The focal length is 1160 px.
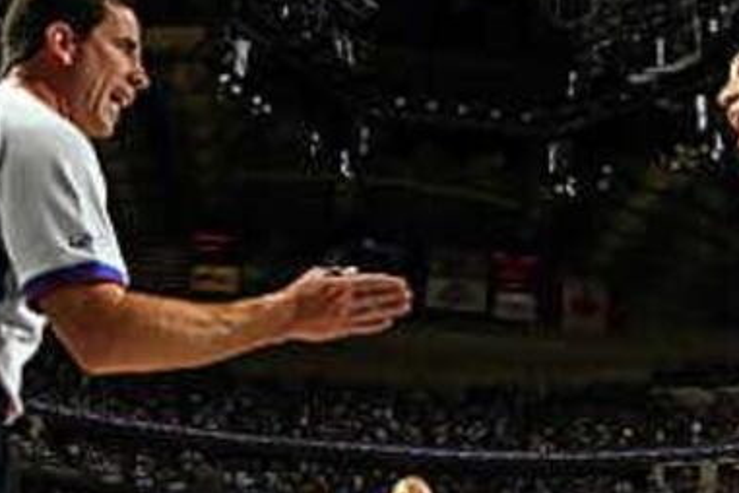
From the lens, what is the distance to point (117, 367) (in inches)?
74.3

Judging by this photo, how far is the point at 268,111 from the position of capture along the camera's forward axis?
15379 mm

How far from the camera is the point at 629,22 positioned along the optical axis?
1380cm

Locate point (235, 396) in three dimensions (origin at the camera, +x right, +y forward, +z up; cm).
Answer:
(-447, 3874, -505)

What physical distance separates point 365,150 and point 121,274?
14.3 metres

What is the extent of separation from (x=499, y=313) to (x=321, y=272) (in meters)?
26.4

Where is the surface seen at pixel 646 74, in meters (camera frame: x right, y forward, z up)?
(3.29, 13.78, 2.03)

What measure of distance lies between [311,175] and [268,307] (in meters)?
27.1

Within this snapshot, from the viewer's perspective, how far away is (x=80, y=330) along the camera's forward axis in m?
1.79

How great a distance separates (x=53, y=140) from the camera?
187 centimetres

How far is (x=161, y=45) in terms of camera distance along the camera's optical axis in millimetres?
21628

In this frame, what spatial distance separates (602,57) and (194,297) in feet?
57.2

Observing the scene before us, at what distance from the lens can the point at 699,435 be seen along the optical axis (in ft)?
116

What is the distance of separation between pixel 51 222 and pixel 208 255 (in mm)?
26693

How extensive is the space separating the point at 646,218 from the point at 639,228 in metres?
0.82

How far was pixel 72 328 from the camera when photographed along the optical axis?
179 cm

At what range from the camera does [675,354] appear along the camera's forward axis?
37.8 meters

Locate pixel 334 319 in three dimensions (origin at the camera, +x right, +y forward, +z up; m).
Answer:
(-0.06, 2.07, -0.13)
